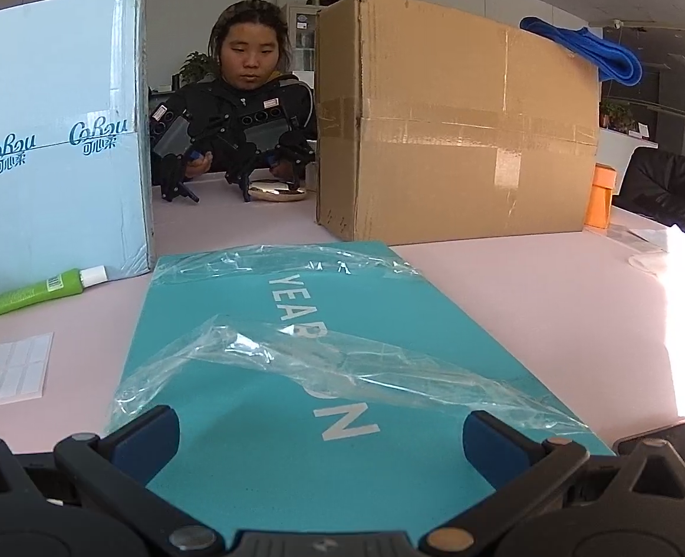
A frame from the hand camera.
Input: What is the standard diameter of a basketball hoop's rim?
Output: 18 inches (about 46 cm).
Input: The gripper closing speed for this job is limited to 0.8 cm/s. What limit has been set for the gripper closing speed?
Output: The gripper closing speed is limited to 0.8 cm/s.
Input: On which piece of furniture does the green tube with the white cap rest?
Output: On the pale pink table.
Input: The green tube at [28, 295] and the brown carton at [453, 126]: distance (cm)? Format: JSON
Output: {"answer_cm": 45.0}
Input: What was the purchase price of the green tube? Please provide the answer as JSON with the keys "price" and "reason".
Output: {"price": null, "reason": "The purchase price cannot be determined from the photo."}
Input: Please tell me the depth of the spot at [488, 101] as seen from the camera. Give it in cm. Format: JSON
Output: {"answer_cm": 45.6}
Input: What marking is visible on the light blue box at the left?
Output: The light blue box bears darker blue stylised lettering together with Chinese characters.
